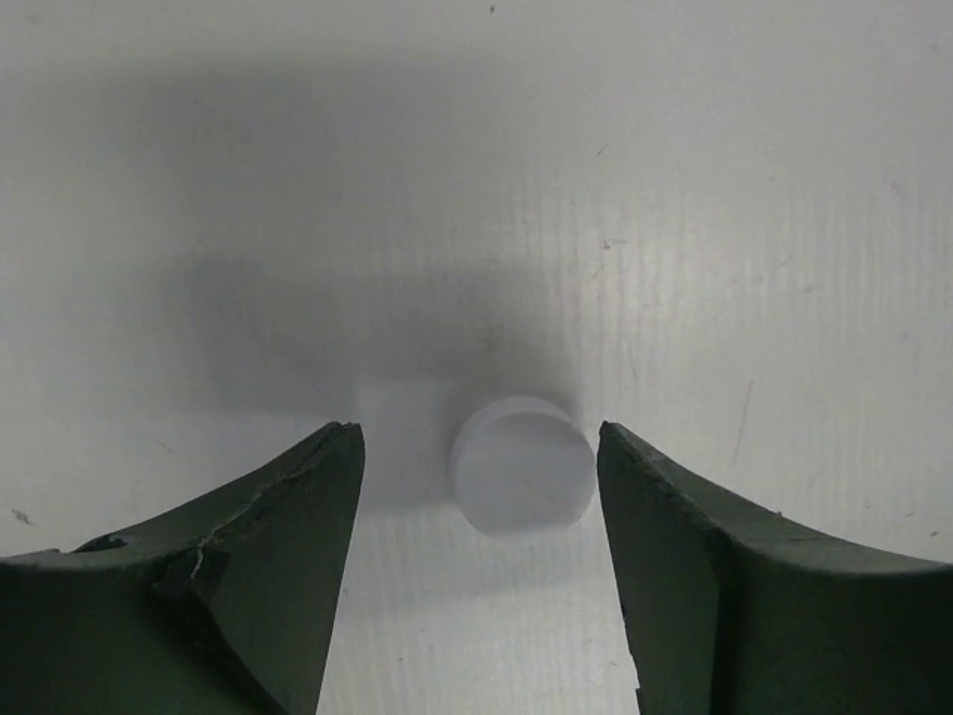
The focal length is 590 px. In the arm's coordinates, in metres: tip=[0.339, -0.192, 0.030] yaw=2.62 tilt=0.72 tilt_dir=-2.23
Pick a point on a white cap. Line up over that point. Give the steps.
White cap: pixel (521, 461)
Where the gripper would land: (475, 429)
Gap right in the image ≈ 0.012 m
Gap up in the image ≈ -0.009 m
Image right, in the arm's axes = (cos(yaw), sin(yaw)) = (cos(2.62), sin(2.62)) = (-0.867, 0.498)
Image up, in the arm's axes = (-sin(yaw), cos(yaw)) = (-0.498, -0.867)
Move = gap right × image right + gap up × image up = 0.012 × (-0.867, 0.498) + (-0.009) × (-0.498, -0.867) = (-0.006, 0.014) m
Target = tip + move = (0.339, -0.192) + (-0.006, 0.014) = (0.333, -0.178) m
Length of the move = √((-0.006)² + 0.014²) = 0.015 m
Lined up to begin with (within 0.02 m)? 0.015 < 0.02, so yes
